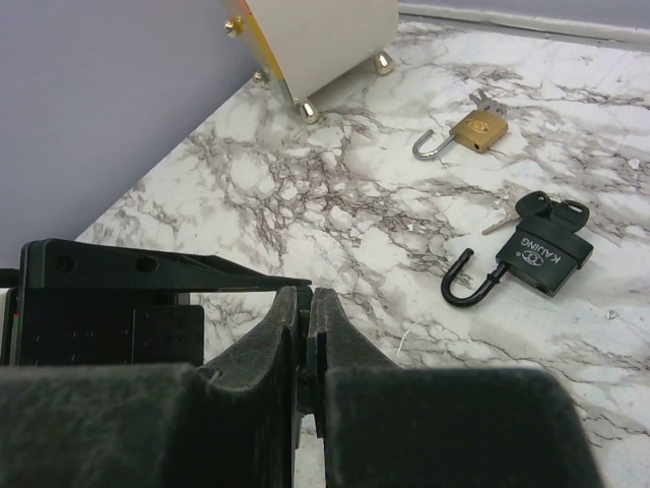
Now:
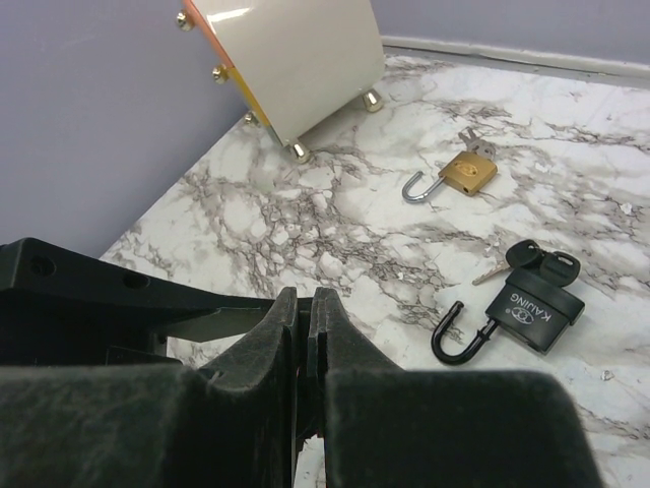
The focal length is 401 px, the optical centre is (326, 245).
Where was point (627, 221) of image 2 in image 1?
[634, 175]
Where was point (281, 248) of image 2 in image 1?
[290, 203]
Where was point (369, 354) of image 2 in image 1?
on the gripper
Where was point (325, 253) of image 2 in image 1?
[334, 207]
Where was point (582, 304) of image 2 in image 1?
[591, 247]
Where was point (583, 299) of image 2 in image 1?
[592, 243]
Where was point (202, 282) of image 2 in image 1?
[209, 235]
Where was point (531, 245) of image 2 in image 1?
[541, 196]
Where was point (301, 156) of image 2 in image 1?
[310, 115]
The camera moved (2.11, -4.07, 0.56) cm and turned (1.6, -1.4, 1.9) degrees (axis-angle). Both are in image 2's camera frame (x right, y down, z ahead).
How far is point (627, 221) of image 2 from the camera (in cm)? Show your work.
In image 1: (634, 175)
Lens distortion: small
Without the rotation = (634, 175) rotated by (-1.6, 1.4, -1.9) degrees = (646, 175)
Disparity in y = 175 - 221 = -46 px
Pixels from centre = 175 - 245 = -70 px
Depth = (focal length * move down - pixels from centre * move ahead) / disparity = (401 * (-4.07) - (-70) * 0.56) / (-46) = (-1632.07 - (-39.2)) / (-46) = -1592.87 / (-46) = 34.6 cm
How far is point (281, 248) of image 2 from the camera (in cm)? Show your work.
In image 1: (290, 203)
Lens distortion: small
Without the rotation = (290, 203) rotated by (-1.6, 1.4, -1.9) degrees = (299, 215)
Disparity in y = 215 - 248 = -33 px
Pixels from centre = 215 - 245 = -30 px
Depth = (focal length * move down - pixels from centre * move ahead) / disparity = (401 * (-4.07) - (-30) * 0.56) / (-33) = (-1632.07 - (-16.8)) / (-33) = -1615.27 / (-33) = 48.9 cm
